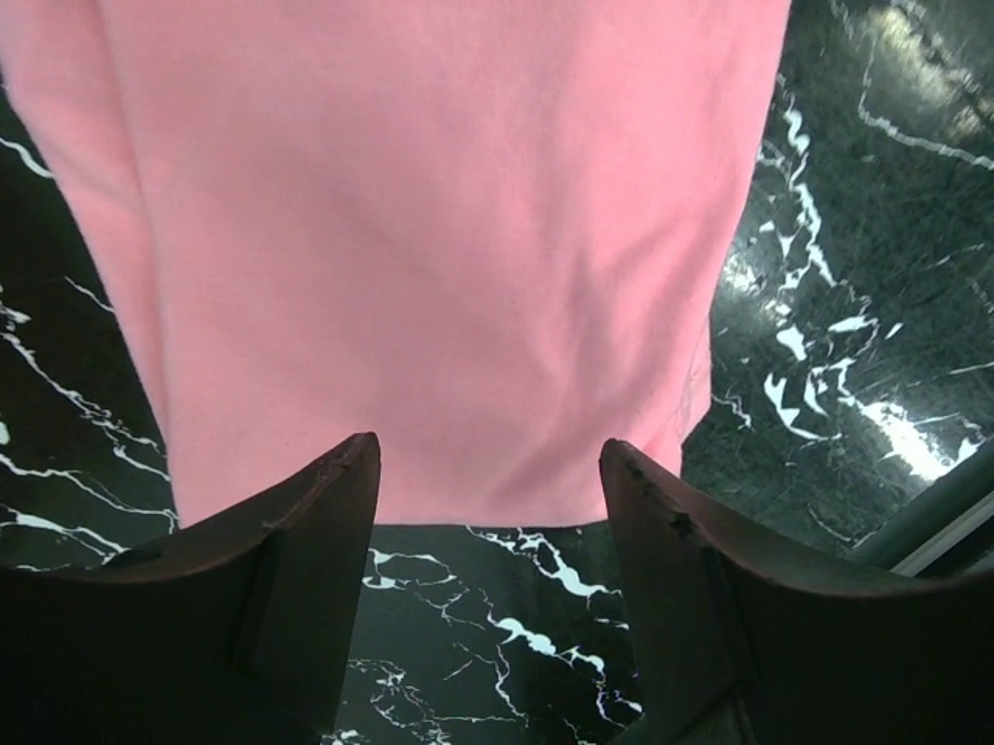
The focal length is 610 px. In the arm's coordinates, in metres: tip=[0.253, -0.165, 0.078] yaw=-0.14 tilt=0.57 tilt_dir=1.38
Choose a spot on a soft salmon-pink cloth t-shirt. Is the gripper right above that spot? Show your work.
Soft salmon-pink cloth t-shirt: pixel (432, 225)
Spot straight below the gripper: (487, 377)
Error right in the image ≈ -0.017 m
Error up in the image ≈ 0.051 m
Image right, in the arm's axes = (cos(yaw), sin(yaw)) = (cos(-0.14), sin(-0.14)) = (0.990, -0.140)
Image up, in the arm's axes = (-sin(yaw), cos(yaw)) = (0.140, 0.990)
Move = error right * image right + error up * image up = -0.017 * (0.990, -0.140) + 0.051 * (0.140, 0.990) = (-0.010, 0.053) m
Goal = tip + move = (0.253, -0.165) + (-0.010, 0.053) = (0.243, -0.112) m
Length of the move = sqrt((-0.010)^2 + 0.053^2) = 0.054 m
Lined up (within 0.02 m)? 0.054 >= 0.02, so no
